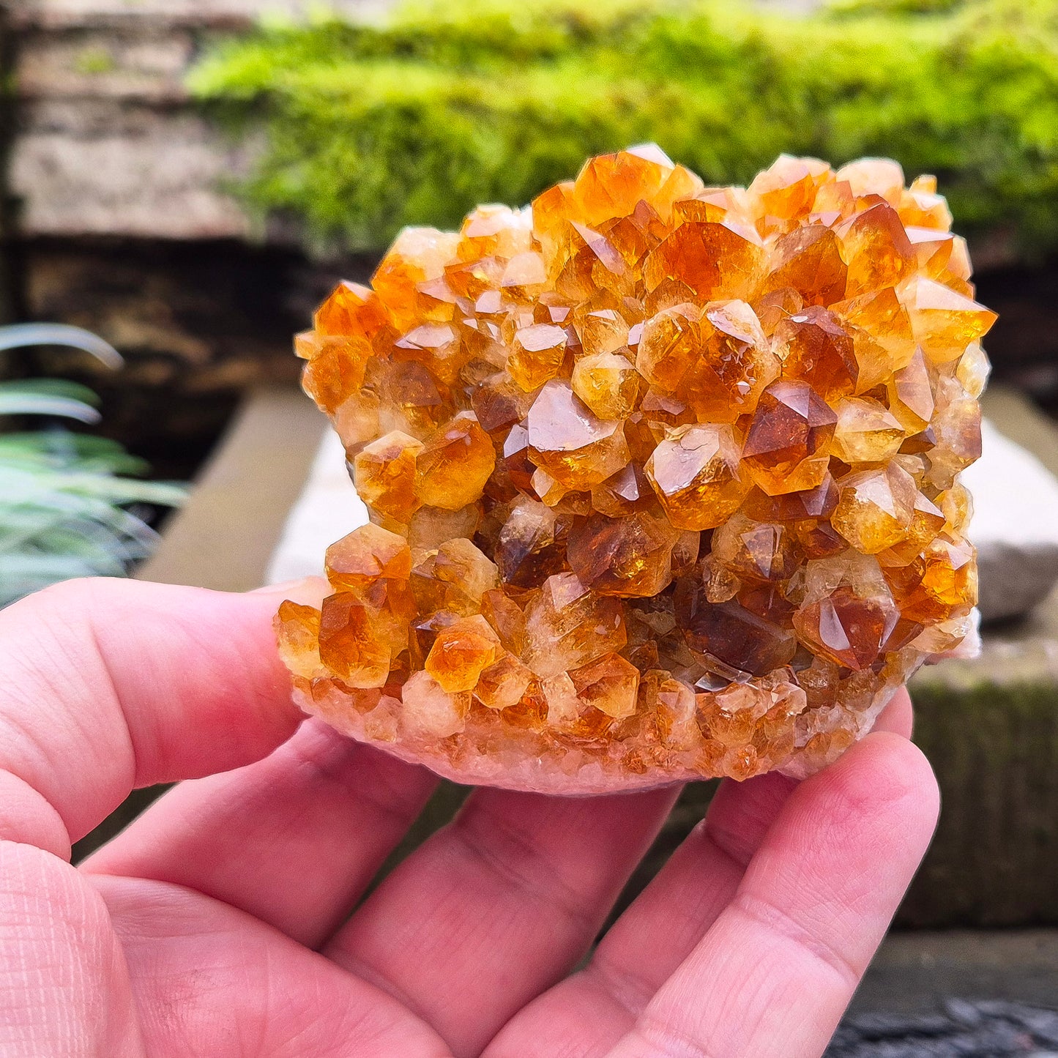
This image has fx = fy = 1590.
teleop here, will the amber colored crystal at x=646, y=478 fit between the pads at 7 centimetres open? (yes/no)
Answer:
No.
